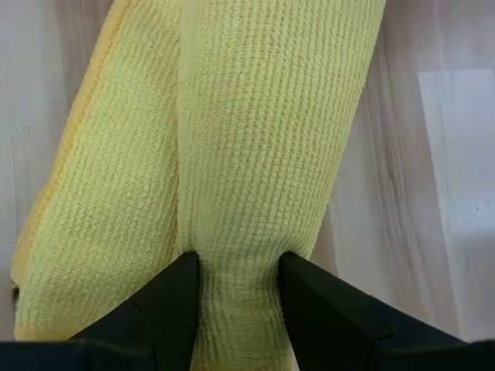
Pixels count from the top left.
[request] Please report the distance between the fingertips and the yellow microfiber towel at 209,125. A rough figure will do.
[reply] Approx. 4 centimetres
